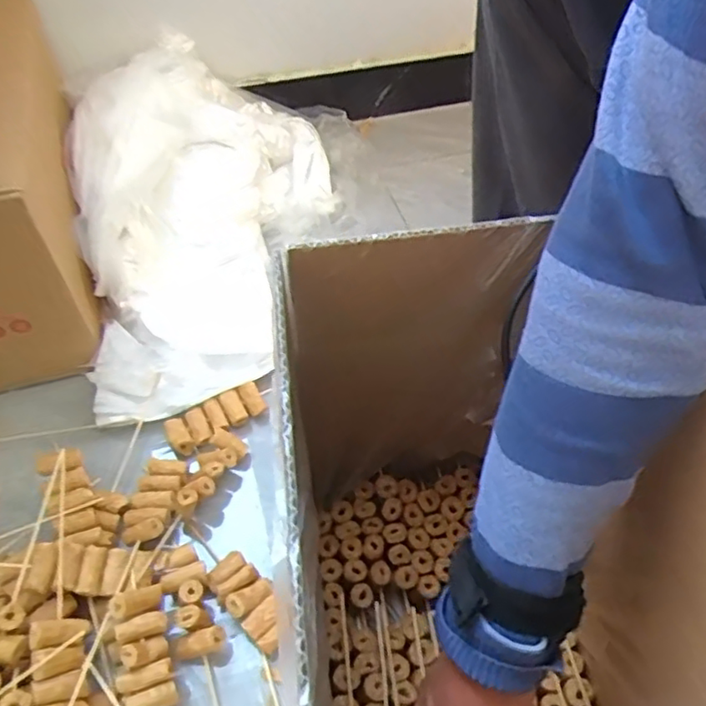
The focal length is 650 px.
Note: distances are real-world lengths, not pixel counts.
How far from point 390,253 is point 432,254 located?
0.084 feet

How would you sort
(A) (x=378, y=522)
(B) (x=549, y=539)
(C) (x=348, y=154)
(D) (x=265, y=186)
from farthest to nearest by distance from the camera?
(C) (x=348, y=154), (D) (x=265, y=186), (A) (x=378, y=522), (B) (x=549, y=539)

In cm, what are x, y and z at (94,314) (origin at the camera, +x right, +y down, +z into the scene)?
(-26.2, -3.9, 65.4)

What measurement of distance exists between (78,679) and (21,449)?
0.238 m

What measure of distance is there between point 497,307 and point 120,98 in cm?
51.5

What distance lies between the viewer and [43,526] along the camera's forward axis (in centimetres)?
54.3

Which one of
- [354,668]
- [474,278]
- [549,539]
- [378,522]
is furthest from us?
[378,522]

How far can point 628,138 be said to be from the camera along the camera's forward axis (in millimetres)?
250

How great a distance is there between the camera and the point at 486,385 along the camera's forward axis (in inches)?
18.59

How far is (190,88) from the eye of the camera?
0.781 metres

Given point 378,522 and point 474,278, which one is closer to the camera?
point 474,278

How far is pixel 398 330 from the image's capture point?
0.426 m

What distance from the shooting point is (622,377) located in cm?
27.2

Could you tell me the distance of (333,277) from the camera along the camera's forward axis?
37.8 cm

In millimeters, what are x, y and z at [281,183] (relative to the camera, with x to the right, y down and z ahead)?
(-90, -214, 812)

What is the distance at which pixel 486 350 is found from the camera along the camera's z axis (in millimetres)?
447

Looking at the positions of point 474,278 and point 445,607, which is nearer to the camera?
point 445,607

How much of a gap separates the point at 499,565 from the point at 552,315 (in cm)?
12.8

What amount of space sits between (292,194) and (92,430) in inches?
14.79

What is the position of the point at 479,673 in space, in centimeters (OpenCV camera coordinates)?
(6.4, 16.2, 32.5)

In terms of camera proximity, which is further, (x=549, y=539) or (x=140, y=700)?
(x=140, y=700)

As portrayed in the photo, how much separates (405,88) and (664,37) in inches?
31.41

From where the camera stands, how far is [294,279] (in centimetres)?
37.3
